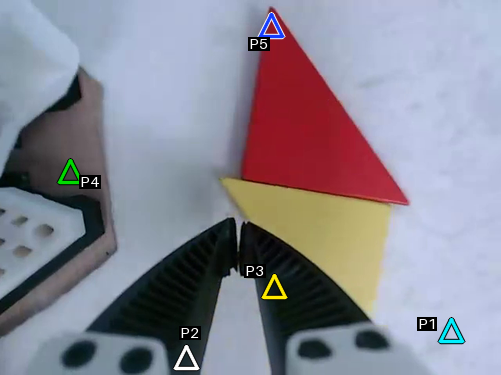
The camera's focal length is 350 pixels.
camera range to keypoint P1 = 18 centimeters
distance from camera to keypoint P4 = 16 centimeters
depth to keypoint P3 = 10 centimeters
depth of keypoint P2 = 8 centimeters
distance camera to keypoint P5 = 16 centimeters
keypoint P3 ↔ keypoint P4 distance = 11 centimeters
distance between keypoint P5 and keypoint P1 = 17 centimeters
